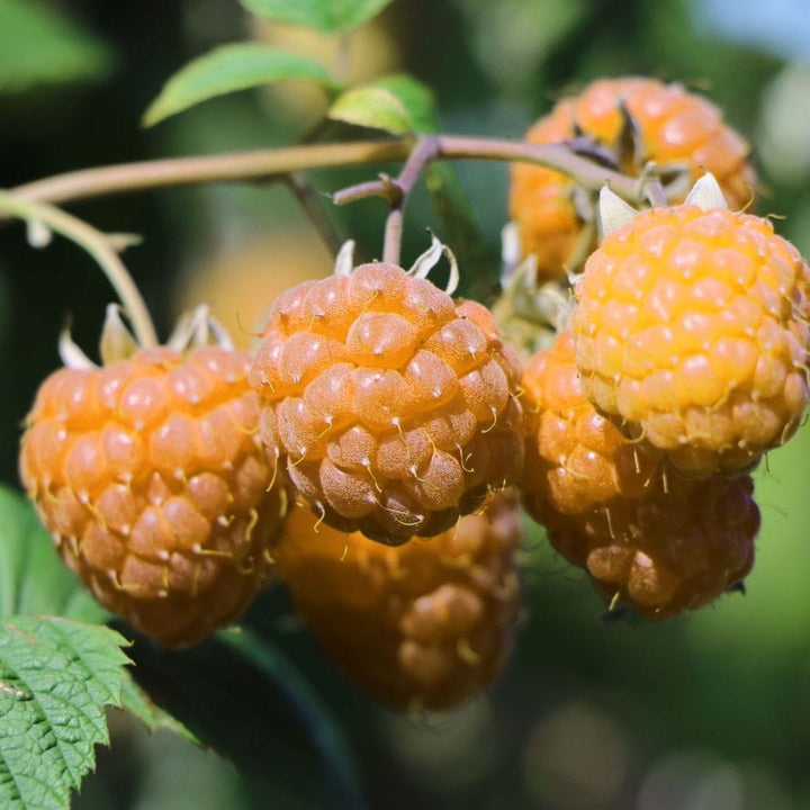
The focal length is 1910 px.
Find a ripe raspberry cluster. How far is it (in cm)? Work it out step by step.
Location: (628, 503)
Edges: (524, 381), (720, 593)
Size in the image = √((720 - 524)² + (593 - 381)²) = 289 px
Real size ≈ 2.0 cm
Distance from the camera = focal length × real size / size in the image = 1910 × 2.0 / 289 = 13.2 cm
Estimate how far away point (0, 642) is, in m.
0.136
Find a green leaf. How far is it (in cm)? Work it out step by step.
Location: (233, 77)
Edges: (145, 113), (323, 65)
Size in the image = √((323 - 145)² + (113 - 65)²) = 184 px
Real size ≈ 1.5 cm
Distance from the camera = focal length × real size / size in the image = 1910 × 1.5 / 184 = 15.6 cm
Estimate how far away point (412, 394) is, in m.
0.125
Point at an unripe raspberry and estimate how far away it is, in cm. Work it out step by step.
Location: (158, 486)
Edges: (110, 365), (212, 630)
Size in the image = √((212 - 110)² + (630 - 365)²) = 284 px
Real size ≈ 2.0 cm
Distance from the camera = focal length × real size / size in the image = 1910 × 2.0 / 284 = 13.5 cm
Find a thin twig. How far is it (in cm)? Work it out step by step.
Location: (314, 158)
Edges: (12, 189), (633, 180)
Size in the image = √((633 - 12)² + (189 - 180)²) = 621 px
Real size ≈ 5.0 cm
Distance from the camera = focal length × real size / size in the image = 1910 × 5.0 / 621 = 15.4 cm
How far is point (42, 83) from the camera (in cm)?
20.2
